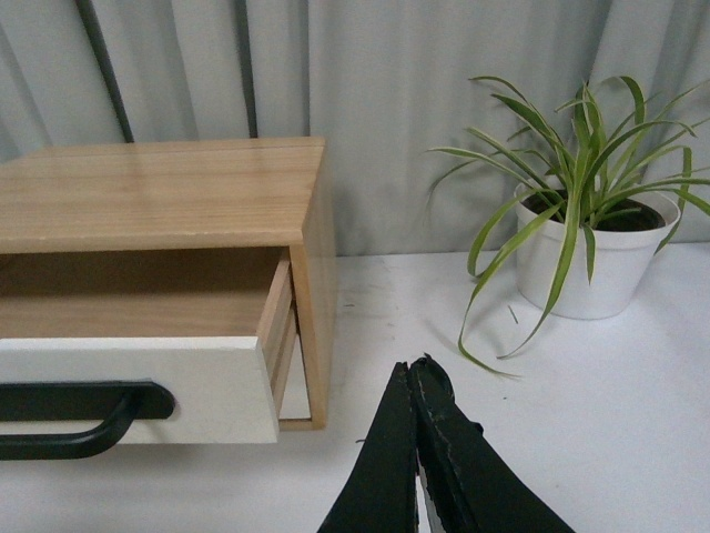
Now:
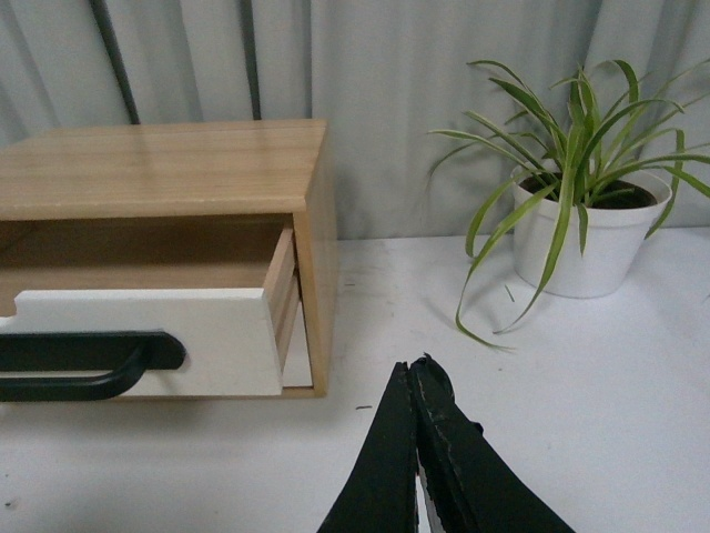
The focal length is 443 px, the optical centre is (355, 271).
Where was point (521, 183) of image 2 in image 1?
[525, 201]
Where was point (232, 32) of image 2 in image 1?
[228, 48]
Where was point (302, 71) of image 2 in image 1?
[300, 87]
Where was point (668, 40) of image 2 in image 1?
[674, 56]
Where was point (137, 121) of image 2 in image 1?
[130, 137]
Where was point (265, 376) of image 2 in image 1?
[260, 425]
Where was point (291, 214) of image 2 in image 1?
[287, 247]
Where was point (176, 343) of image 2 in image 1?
[165, 393]
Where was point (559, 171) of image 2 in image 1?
[563, 189]
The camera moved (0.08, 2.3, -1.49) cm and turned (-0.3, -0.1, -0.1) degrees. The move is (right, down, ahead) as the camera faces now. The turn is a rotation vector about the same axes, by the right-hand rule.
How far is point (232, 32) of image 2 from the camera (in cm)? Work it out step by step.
Match in image 1: (228, 48)
Lens distortion: small
With the camera's turn undone = (228, 48) rotated by (0.3, 0.1, 0.1) degrees = (229, 45)
Shift in y = 45 - 32 = 13 px
Pixels from centre = 45 - 271 = -226 px
Depth = (focal length × move down - pixels from centre × move ahead) / shift = (443 × 2.3 - (-226) × (-1.49)) / 13 = (1018.9 - 336.74) / 13 = 682.16 / 13 = 52.5 cm
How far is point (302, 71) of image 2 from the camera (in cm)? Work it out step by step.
Match in image 1: (300, 87)
Lens distortion: small
With the camera's turn undone = (300, 87) rotated by (0.3, 0.1, 0.1) degrees = (301, 84)
Shift in y = 84 - 71 = 13 px
Pixels from centre = 84 - 271 = -187 px
Depth = (focal length × move down - pixels from centre × move ahead) / shift = (443 × 2.3 - (-187) × (-1.49)) / 13 = (1018.9 - 278.63) / 13 = 740.27 / 13 = 56.9 cm
